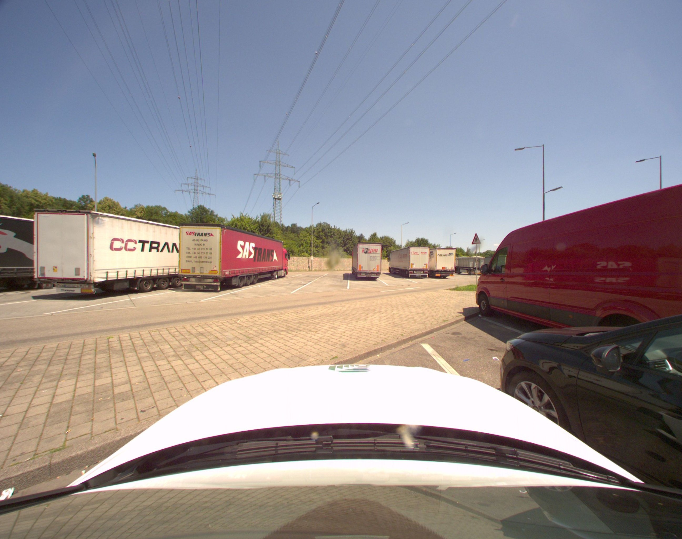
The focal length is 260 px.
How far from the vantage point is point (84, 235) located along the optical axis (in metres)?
11.4

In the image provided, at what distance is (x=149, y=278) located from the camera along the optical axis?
582 inches

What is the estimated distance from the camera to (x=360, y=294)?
14329 mm

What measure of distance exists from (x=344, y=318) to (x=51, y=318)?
30.6 ft

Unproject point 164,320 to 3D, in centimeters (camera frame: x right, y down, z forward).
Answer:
(-529, 149, 743)

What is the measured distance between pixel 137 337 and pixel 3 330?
15.4 ft

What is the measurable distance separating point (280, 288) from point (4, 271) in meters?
14.0

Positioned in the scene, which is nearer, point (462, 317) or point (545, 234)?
point (545, 234)

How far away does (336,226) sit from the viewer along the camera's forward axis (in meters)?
61.9

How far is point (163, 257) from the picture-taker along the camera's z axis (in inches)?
622

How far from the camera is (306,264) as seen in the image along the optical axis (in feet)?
158

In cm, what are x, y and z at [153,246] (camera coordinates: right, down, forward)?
(-1131, -123, 1496)

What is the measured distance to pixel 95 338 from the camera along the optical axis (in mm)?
4887

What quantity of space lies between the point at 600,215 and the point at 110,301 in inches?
665

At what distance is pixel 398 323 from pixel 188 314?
22.2ft

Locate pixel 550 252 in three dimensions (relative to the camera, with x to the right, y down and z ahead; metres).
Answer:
(4.16, -0.30, 5.19)

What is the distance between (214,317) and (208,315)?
35cm

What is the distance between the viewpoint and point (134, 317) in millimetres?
7941

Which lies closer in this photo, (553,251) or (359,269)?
(553,251)

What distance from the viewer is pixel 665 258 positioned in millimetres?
3176

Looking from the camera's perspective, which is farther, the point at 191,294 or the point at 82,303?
the point at 191,294

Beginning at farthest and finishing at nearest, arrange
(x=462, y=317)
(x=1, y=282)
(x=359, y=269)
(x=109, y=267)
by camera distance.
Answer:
(x=359, y=269)
(x=1, y=282)
(x=109, y=267)
(x=462, y=317)

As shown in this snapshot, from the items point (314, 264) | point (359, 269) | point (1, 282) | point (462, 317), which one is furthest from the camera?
point (314, 264)
